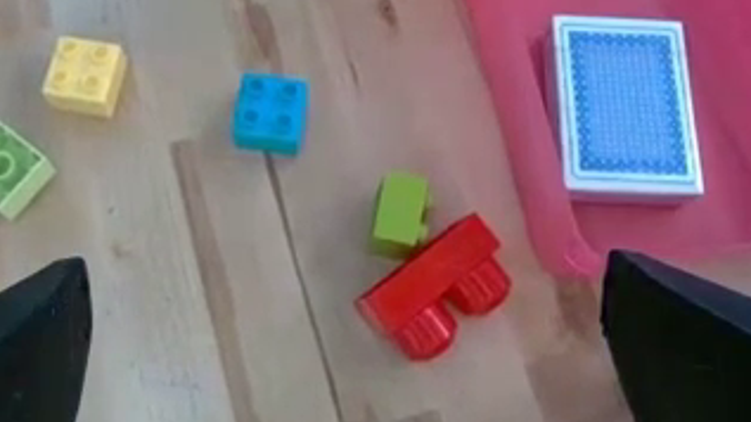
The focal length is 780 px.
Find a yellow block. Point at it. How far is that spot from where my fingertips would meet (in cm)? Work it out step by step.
Where the fingertips would meet: at (368, 297), depth ≈ 10.9 cm
Yellow block: at (84, 77), depth ≈ 37.1 cm
Ahead = object depth - fingertip depth = 37.1 - 10.9 = 26.2 cm
Right of the fingertips ≈ -11.1 cm
Down from the fingertips ≈ -6.1 cm
Distance = √(ahead² + right² + down²) = √(26.2² + (-11.1)² + (-6.1)²) = 29.1 cm
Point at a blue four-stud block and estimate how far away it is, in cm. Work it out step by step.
Location: (271, 114)
Opposite edges: (266, 152), (274, 74)
Size in pixels = √((274 - 266)² + (152 - 74)²) = 78 px
Physical size ≈ 3.8 cm
Depth = focal length · physical size / size in pixels = 780 · 3.8 / 78 = 38.0 cm
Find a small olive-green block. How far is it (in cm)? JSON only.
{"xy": [401, 209], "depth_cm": 33.9}
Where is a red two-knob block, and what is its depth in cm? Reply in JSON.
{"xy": [434, 290], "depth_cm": 32.7}
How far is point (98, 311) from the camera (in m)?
0.353
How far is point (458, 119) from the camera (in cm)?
38.8
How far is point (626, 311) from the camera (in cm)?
10.1
